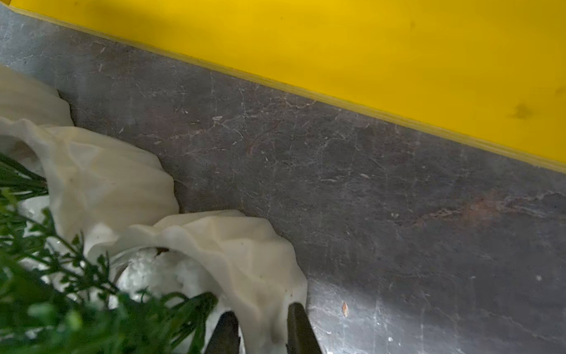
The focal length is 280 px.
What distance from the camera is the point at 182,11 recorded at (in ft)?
0.593

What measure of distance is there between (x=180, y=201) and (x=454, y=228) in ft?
0.511

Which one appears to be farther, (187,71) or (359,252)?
(187,71)

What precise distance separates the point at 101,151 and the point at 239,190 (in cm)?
7.7

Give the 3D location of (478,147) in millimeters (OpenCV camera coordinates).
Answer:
(95, -14, 147)

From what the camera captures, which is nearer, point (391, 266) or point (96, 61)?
point (391, 266)

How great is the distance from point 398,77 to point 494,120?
46 millimetres

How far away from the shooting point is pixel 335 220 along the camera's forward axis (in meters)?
0.158

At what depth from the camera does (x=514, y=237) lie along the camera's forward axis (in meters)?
0.142

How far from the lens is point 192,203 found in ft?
0.579

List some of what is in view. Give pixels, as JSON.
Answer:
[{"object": "pot", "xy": [232, 245]}]

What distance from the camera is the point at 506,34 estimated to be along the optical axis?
0.461 ft

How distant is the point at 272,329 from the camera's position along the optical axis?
0.312 ft

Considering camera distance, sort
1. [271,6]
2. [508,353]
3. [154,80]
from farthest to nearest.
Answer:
[154,80] → [271,6] → [508,353]

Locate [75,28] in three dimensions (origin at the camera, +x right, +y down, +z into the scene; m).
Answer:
(-0.168, -0.112, 0.209)

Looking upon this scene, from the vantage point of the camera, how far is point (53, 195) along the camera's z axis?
10.6 centimetres

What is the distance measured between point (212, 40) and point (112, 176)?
3.99 inches

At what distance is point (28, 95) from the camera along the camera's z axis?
0.175 m
